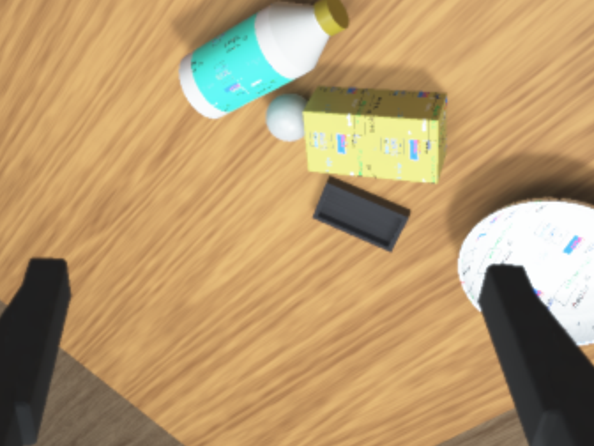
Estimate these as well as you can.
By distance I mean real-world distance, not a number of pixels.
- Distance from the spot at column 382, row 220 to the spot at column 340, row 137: 5.0 in
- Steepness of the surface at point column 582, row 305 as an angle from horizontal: 41 deg
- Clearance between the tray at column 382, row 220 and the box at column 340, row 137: 1.4 in
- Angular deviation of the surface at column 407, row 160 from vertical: 90 deg
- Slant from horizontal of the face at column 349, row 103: 90 deg
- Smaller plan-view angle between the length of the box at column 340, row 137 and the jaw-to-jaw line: 9 deg
